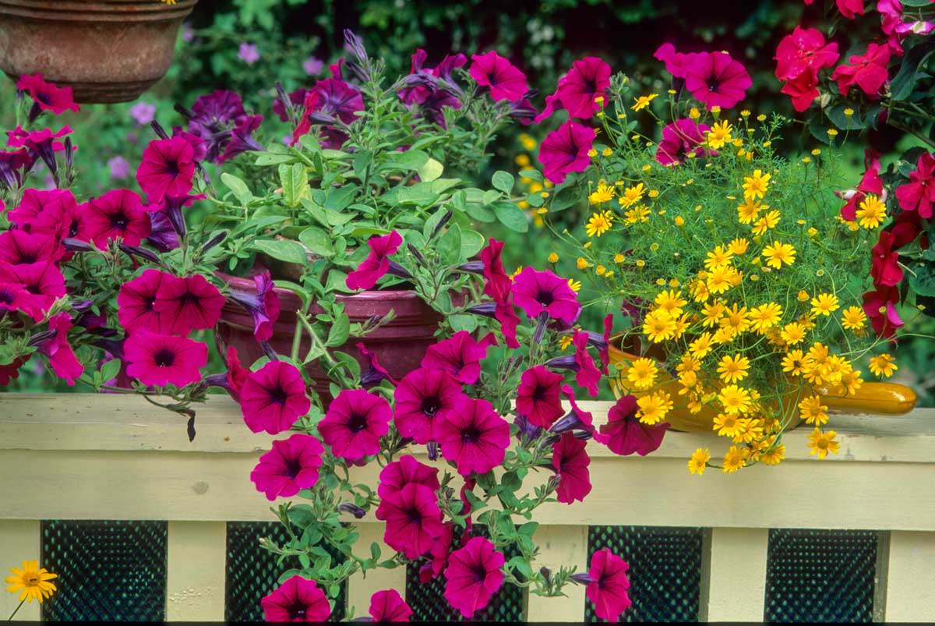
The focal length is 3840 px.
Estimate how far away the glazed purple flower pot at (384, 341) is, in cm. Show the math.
Endpoints: (217, 323), (435, 341)
True size ≈ 20.5 cm
Size in the image = sqrt((435 - 217)^2 + (341 - 323)^2) = 219 px
Depth = focal length * true size / size in the image = 3840 * 20.5 / 219 = 359.5 cm
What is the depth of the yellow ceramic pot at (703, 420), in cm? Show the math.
Endpoints: (610, 363), (916, 403)
True size ≈ 29.6 cm
Size in the image = sqrt((916 - 610)^2 + (403 - 363)^2) = 309 px
Depth = focal length * true size / size in the image = 3840 * 29.6 / 309 = 367.8 cm
